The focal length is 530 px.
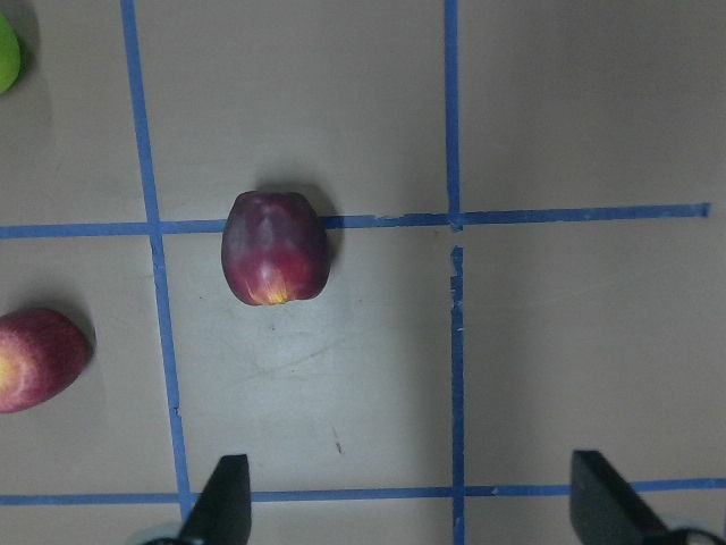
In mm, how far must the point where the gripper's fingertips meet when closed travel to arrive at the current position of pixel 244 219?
239

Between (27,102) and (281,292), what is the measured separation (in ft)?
0.82

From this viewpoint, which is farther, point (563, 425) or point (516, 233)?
point (563, 425)

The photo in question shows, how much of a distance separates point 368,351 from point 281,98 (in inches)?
8.28

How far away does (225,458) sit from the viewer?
0.14 m

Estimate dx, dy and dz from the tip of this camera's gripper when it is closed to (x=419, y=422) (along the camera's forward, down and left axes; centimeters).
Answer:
(28.6, 6.8, -3.3)

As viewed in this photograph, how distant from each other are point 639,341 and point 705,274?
0.240ft

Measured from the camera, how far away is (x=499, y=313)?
0.43m

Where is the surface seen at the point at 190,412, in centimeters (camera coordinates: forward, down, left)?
(44.7, 11.7, 14.9)

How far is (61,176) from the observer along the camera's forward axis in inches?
16.09

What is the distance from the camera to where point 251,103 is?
398 mm

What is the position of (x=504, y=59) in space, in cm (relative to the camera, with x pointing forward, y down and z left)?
(39.0, -15.9, -10.2)

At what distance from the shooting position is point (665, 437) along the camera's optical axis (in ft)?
1.47

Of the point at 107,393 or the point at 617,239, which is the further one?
the point at 107,393

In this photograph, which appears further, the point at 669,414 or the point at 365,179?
the point at 669,414

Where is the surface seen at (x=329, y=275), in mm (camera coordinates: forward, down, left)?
(423, 1, 29)

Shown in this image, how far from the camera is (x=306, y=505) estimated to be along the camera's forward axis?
46.2 centimetres

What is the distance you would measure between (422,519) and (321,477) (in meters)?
0.10

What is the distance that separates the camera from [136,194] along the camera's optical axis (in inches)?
16.19

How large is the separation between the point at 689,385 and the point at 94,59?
537 mm

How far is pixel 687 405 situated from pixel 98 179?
514 millimetres

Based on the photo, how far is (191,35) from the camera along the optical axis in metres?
0.39

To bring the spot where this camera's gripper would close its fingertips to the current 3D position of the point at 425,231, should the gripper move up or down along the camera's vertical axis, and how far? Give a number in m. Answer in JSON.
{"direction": "up", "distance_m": 0.092}

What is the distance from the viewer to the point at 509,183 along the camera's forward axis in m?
0.41

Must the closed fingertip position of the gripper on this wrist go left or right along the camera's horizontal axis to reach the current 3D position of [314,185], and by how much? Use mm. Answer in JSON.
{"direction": "left", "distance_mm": 52}
